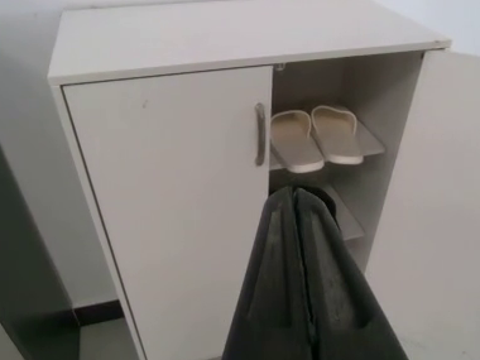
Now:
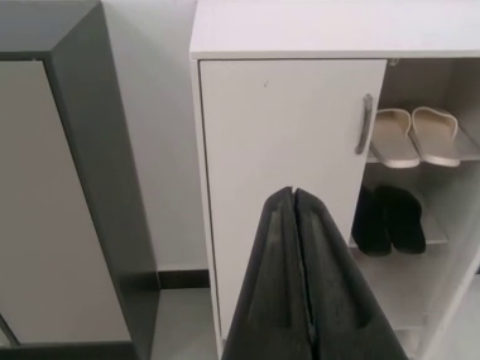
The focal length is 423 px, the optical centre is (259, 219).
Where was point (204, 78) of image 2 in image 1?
[71, 105]
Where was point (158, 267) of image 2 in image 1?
[73, 303]
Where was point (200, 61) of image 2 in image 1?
[63, 86]
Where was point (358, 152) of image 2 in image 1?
[258, 163]
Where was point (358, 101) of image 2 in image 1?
[249, 111]
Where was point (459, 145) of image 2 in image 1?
[361, 140]
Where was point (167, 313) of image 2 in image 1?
[91, 351]
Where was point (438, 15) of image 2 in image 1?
[321, 13]
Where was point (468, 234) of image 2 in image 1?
[381, 226]
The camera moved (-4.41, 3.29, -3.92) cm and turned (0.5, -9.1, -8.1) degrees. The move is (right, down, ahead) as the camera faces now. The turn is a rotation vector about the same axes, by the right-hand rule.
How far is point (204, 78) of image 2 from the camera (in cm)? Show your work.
In image 1: (71, 105)
Lens distortion: small
Corrected for the turn = (71, 105) rotated by (-0.5, 9.1, 8.1) degrees = (163, 95)
Shift in x = 163 − 204 = -41 px
Pixels from centre = 163 − 259 = -96 px
Depth = (focal length × move right − pixels from centre × move ahead) / shift = (423 × (-4.41) − (-96) × (-3.92)) / (-41) = (-1865.43 − 376.32) / (-41) = -2241.75 / (-41) = 54.7 cm
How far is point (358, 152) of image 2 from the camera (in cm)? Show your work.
In image 1: (258, 163)
Lens distortion: small
Corrected for the turn = (258, 163) rotated by (-0.5, 9.1, 8.1) degrees = (333, 171)
Shift in x = 333 − 358 = -25 px
Pixels from centre = 333 − 259 = 74 px
Depth = (focal length × move right − pixels from centre × move ahead) / shift = (423 × (-4.41) − 74 × (-3.92)) / (-25) = (-1865.43 − (-290.08)) / (-25) = -1575.35 / (-25) = 63.0 cm
